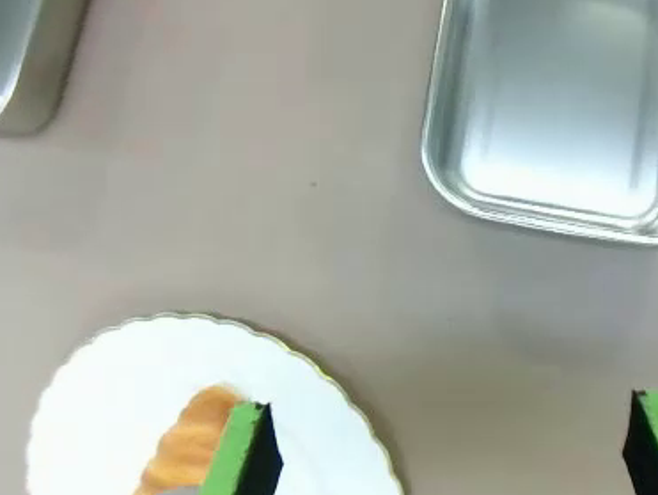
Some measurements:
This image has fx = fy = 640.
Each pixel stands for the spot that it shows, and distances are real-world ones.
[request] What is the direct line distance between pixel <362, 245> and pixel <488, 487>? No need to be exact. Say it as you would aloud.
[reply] Fourteen centimetres
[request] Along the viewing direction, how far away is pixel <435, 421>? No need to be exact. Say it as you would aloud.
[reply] Thirty centimetres
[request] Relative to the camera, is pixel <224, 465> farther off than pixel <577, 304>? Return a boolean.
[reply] False
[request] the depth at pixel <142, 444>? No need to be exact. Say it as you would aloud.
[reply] Thirty-two centimetres
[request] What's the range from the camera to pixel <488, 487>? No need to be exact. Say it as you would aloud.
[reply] Thirty centimetres
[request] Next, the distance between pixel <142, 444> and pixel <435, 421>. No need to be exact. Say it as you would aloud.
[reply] Sixteen centimetres
